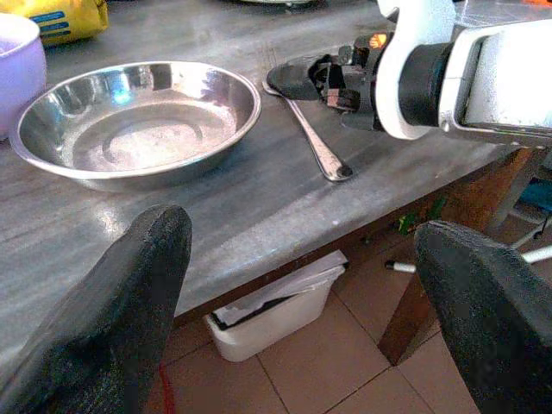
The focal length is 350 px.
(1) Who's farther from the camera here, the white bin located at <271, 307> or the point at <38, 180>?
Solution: The white bin located at <271, 307>, by depth.
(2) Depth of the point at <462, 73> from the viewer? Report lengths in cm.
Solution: I'd say 17.0 centimetres.
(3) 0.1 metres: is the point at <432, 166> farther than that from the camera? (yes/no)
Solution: yes
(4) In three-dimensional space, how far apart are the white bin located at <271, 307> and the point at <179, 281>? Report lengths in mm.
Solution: Approximately 650 millimetres.
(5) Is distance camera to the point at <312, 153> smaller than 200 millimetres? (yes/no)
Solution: no
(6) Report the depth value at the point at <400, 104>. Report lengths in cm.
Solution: Its depth is about 20.2 centimetres.
